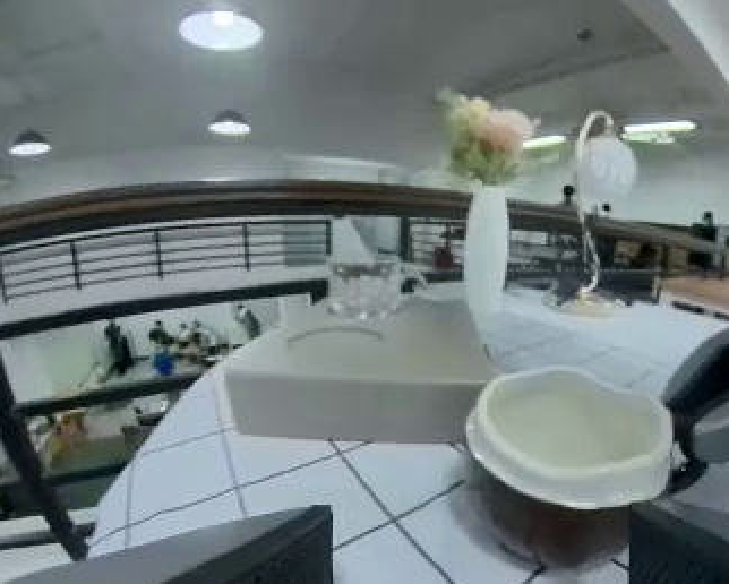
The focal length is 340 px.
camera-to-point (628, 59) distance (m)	2.9
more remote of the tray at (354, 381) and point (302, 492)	tray at (354, 381)
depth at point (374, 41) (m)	4.2
